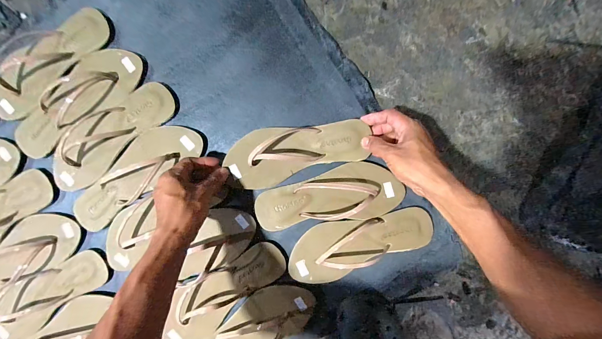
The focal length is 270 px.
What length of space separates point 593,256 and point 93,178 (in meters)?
0.80

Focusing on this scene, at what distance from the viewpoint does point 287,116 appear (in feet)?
1.47

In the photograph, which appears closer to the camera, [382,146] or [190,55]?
[382,146]

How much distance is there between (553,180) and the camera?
0.43m

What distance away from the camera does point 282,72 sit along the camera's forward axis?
17.42 inches

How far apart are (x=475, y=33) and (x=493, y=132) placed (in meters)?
0.16

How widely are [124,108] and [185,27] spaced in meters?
0.17

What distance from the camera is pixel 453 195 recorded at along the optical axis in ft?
1.01

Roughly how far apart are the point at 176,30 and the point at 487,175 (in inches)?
22.29

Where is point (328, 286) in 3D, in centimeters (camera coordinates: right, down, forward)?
(4.8, 20.0, 45.7)

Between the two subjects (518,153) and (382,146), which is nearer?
(382,146)

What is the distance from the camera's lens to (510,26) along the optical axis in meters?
0.43

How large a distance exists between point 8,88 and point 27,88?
24 millimetres

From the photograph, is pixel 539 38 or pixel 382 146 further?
pixel 539 38

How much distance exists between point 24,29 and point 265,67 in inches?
16.29

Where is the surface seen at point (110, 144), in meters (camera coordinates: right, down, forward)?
(-0.315, -0.042, 0.439)

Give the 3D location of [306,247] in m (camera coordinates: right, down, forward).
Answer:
(0.008, 0.129, 0.441)

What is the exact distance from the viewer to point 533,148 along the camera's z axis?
1.409ft

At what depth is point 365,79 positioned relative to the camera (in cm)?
43.5

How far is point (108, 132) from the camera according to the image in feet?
1.44

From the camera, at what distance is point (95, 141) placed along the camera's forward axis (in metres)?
0.44
